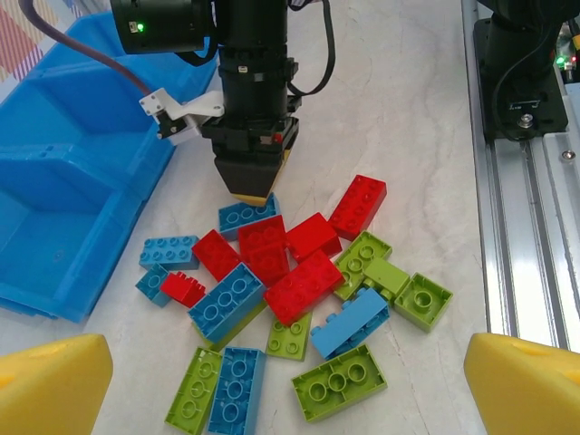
[INFO] longest extent of the green lego at column 351, row 376: 64 millimetres
[INFO] the lime green brick at column 188, row 414 distance from lens: 288 millimetres
[INFO] the lime green brick at column 188, row 414 / the blue brick at column 236, row 399 distance: 50 millimetres
[INFO] the blue brick at column 236, row 399 distance to camera: 272 millimetres
